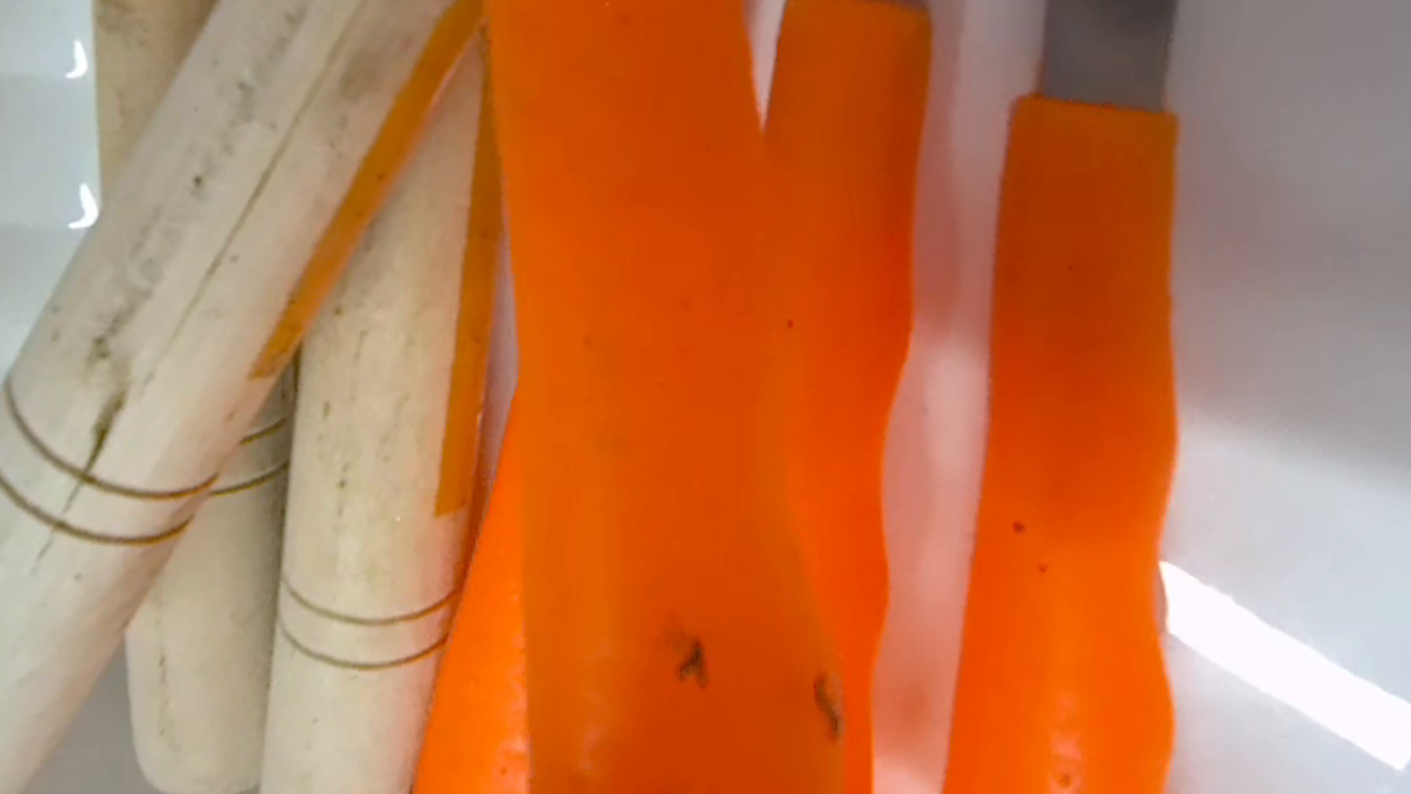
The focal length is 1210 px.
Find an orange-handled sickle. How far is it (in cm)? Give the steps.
Location: (1062, 719)
Endpoints: (962, 650), (1160, 651)
Size in pixels = √((1160 − 962)² + (651 − 650)²) = 198 px
True size ≈ 2.1 cm
Depth = focal length × true size ÷ size in pixels = 1210 × 2.1 ÷ 198 = 12.8 cm
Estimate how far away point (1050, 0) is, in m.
0.122
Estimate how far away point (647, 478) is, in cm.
8.1
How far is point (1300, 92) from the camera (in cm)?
11.9
